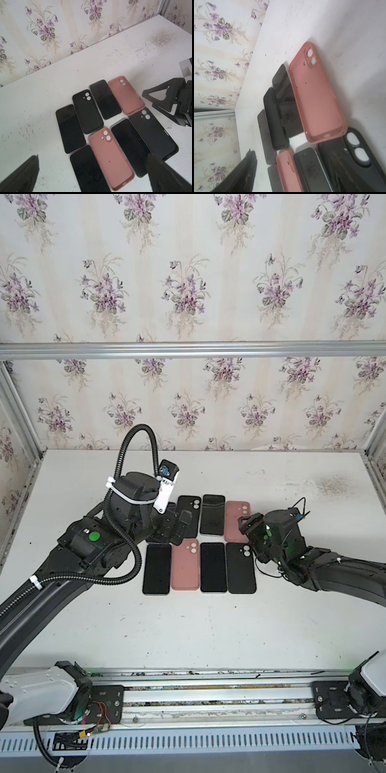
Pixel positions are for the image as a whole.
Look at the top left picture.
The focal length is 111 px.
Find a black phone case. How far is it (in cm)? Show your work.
Position in the image: (153, 132)
Edge pixels: (144, 141), (162, 126)
Apparent size = √((162 - 144)² + (141 - 126)²) = 23 px
Physical size ≈ 7.5 cm
Depth = focal length · physical size / apparent size = 111 · 7.5 / 23 = 36.2 cm
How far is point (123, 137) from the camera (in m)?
0.35
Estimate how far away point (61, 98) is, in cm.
44.0
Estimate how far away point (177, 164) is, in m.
0.31
